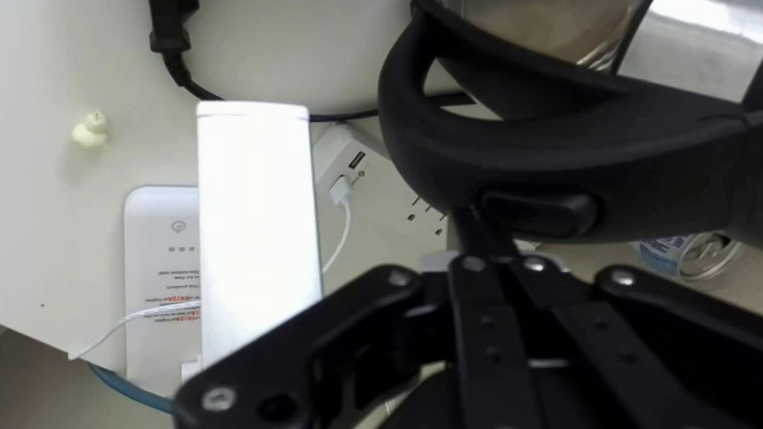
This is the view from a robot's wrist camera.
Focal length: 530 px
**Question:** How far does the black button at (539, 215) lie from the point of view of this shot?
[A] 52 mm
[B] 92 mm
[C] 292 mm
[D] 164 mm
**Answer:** D

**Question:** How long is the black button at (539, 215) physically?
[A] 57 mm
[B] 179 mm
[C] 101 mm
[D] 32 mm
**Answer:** D

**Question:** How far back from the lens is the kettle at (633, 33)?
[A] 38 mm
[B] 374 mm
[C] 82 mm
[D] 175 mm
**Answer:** D

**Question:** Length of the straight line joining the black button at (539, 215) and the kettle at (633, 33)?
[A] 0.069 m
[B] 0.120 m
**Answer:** A

